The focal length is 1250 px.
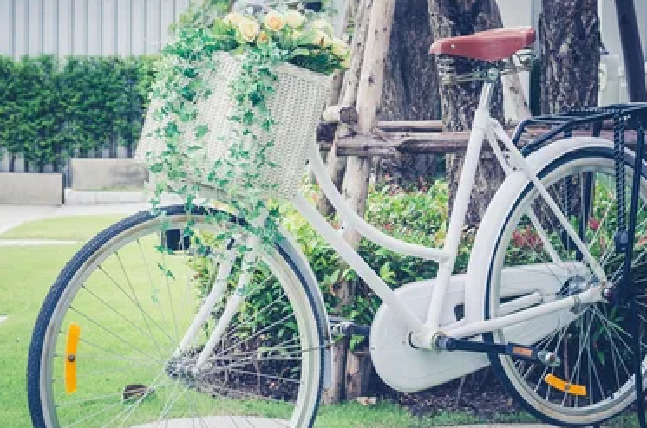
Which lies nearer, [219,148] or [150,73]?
[219,148]

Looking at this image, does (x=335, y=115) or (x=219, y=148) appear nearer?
(x=219, y=148)

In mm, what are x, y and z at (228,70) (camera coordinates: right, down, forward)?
(-231, -350, 3046)

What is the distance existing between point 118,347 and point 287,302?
1.48m

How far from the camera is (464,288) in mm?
3755

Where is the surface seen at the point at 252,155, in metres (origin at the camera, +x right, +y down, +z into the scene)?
(-0.17, -0.14, 3.01)

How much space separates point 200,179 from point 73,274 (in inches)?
14.8

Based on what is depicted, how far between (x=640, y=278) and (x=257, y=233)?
72.1 inches

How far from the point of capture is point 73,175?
16.9 metres

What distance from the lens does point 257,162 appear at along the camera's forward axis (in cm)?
302

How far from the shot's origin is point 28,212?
14297 mm

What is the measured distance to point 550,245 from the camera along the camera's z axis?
3.93 meters

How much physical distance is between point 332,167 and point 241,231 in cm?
259

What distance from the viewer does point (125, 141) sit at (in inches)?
679

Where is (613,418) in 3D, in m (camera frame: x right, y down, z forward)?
(0.98, 0.69, 4.18)

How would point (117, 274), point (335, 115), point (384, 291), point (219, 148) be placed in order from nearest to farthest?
point (219, 148) → point (384, 291) → point (335, 115) → point (117, 274)

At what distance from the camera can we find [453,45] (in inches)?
146

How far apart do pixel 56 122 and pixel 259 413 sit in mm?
13200

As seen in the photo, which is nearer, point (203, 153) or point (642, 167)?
point (203, 153)

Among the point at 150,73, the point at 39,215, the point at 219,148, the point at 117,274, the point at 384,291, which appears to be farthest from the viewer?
the point at 150,73

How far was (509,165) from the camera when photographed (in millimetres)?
3828

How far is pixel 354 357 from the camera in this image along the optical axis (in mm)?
4548

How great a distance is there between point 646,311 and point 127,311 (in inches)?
136
